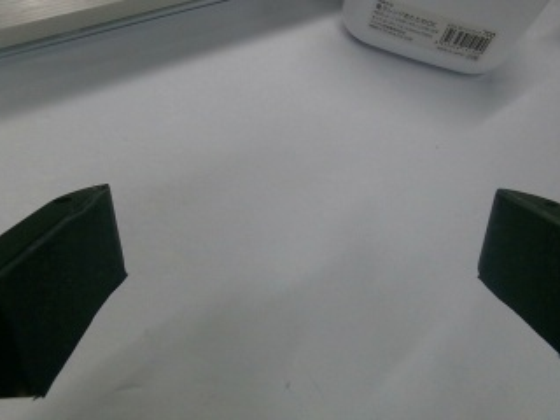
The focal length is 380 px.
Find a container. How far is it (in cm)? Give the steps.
Position in the image: (455, 34)
Endpoints: (354, 36), (522, 36)
Size in the image = 522 - 354 = 168 px
Actual size: about 9.3 cm
Distance = focal length * actual size / size in the image = 380 * 9.3 / 168 = 21.0 cm
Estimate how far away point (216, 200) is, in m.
0.159
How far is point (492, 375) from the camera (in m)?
0.131
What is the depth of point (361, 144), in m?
0.190
